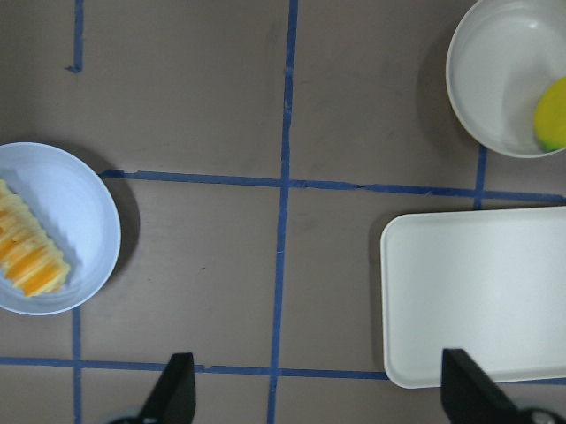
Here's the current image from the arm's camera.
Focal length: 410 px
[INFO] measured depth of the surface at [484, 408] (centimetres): 11.3
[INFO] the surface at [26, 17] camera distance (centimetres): 46.6
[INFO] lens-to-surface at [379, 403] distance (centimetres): 52.9
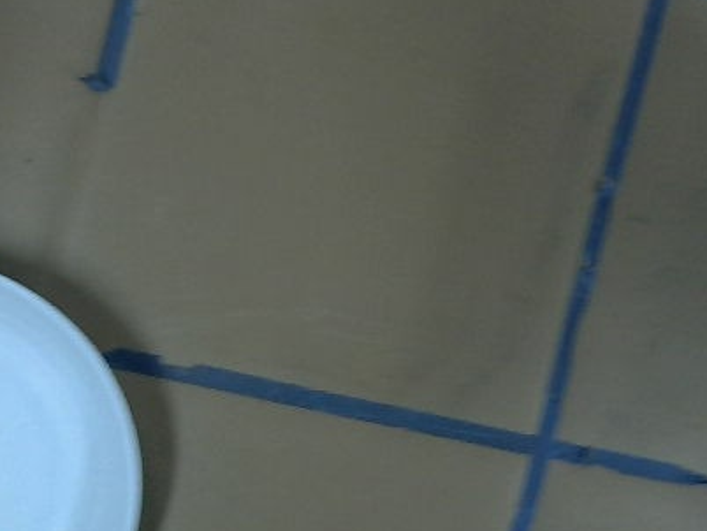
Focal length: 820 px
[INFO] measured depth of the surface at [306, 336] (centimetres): 38.3
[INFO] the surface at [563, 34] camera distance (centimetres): 39.7
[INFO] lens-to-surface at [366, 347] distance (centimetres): 38.9
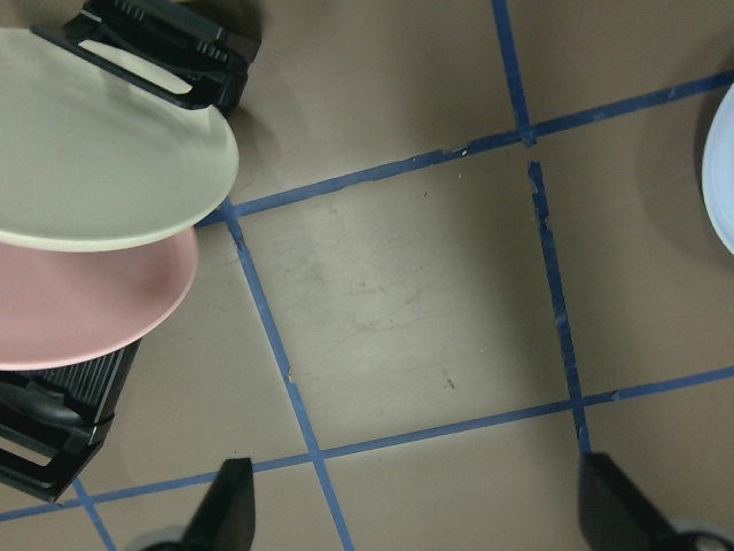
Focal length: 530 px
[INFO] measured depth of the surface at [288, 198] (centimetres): 42.5
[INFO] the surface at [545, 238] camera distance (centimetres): 42.5
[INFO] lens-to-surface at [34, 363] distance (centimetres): 28.8
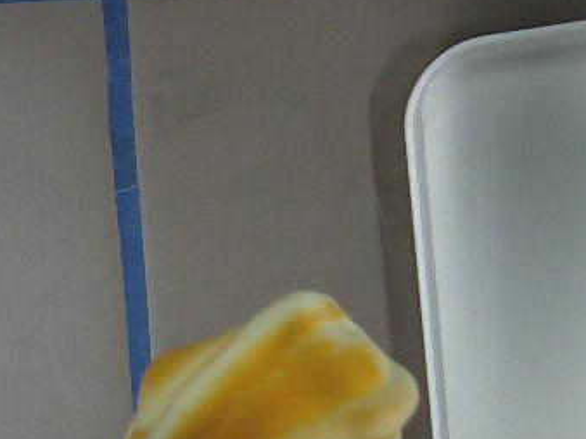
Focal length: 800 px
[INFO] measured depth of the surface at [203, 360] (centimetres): 14.9
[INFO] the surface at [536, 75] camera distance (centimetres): 35.9
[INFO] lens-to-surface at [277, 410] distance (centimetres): 13.7
